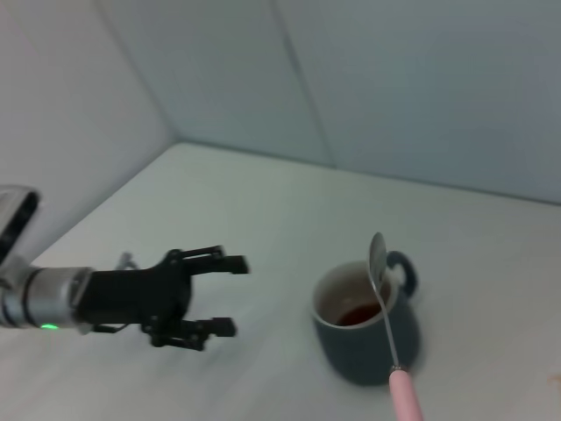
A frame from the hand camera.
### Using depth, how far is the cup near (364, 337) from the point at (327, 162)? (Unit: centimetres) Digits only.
38.0

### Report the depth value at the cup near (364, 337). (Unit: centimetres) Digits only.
44.4

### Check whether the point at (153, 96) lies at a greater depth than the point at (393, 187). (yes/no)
Yes.

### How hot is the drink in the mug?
Can't tell from a photo

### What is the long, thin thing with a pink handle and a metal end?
A spoon or similar utensil

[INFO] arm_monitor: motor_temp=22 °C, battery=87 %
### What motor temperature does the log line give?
22 °C

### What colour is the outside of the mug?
The outside of the mug is dark grey.

